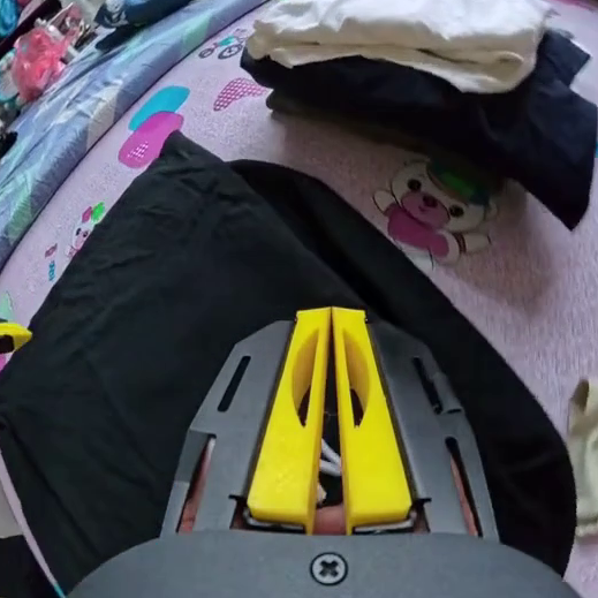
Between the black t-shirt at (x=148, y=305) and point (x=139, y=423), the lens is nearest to point (x=139, y=423).
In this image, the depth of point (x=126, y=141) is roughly 56.8cm.
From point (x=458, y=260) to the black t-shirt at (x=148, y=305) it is 35.3cm.
